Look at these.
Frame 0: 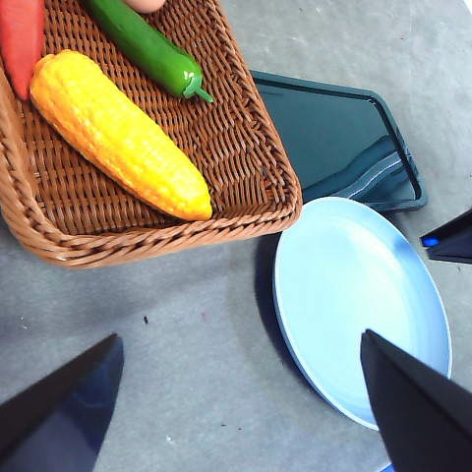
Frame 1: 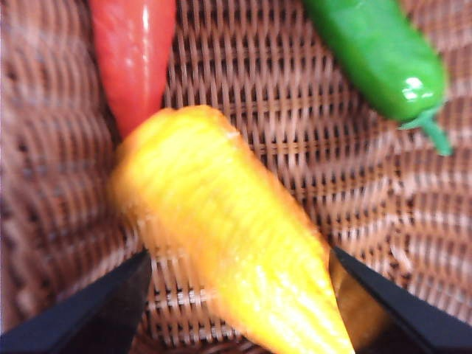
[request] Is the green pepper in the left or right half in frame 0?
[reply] left
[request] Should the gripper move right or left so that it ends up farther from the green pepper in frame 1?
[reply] left
